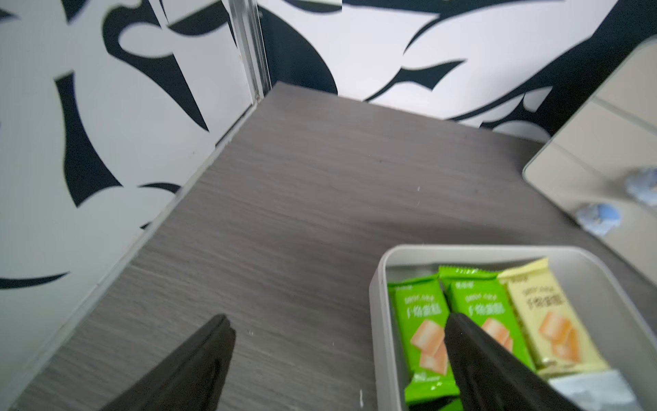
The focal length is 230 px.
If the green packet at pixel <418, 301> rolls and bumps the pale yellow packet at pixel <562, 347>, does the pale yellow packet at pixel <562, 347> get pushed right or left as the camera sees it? right
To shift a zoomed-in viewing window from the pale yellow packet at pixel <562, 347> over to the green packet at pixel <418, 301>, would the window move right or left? left
